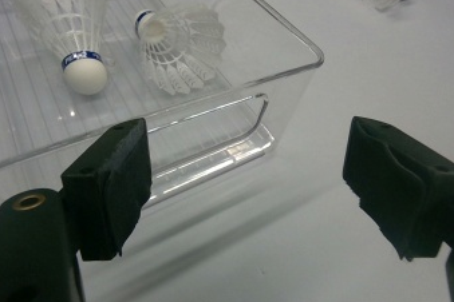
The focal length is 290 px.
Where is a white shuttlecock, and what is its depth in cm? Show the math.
Position in the image: (178, 31)
Edges: (176, 7), (189, 92)
Size in the image = √((189 - 176)² + (92 - 7)²) = 86 px
Physical size ≈ 6.3 cm
Distance from the camera = focal length × physical size / size in the image = 290 × 6.3 / 86 = 21.2 cm
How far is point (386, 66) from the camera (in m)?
0.297
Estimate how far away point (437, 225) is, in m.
0.073
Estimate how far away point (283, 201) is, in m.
0.184
